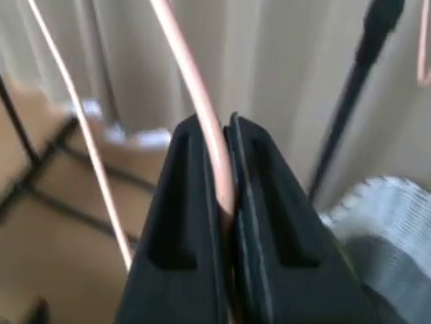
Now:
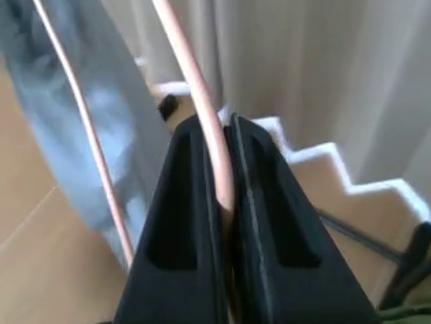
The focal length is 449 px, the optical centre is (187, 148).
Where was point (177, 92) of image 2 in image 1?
[79, 110]
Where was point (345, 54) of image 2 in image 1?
[215, 64]
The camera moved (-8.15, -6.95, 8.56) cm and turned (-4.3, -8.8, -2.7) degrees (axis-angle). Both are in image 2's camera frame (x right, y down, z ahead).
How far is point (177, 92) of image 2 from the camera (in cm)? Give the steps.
Match in image 1: (79, 110)
Lens distortion: small
Corrected for the turn = (79, 110) rotated by (4.3, 8.8, 2.7) degrees = (152, 74)
Shift in x = 152 - 177 = -25 px
Pixels from centre = 152 - 187 = -35 px
Depth = (focal length × move right - pixels from centre × move ahead) / shift = (449 × (-8.15) - (-35) × 8.56) / (-25) = (-3659.35 - (-299.6)) / (-25) = -3359.75 / (-25) = 134.4 cm
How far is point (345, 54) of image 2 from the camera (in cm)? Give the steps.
Match in image 1: (215, 64)
Lens distortion: small
Corrected for the turn = (215, 64) rotated by (4.3, 8.8, 2.7) degrees = (292, 29)
Shift in x = 292 - 345 = -53 px
Pixels from centre = 292 - 187 = 105 px
Depth = (focal length × move right - pixels from centre × move ahead) / shift = (449 × (-8.15) - 105 × 8.56) / (-53) = (-3659.35 - 898.8) / (-53) = -4558.15 / (-53) = 86.0 cm
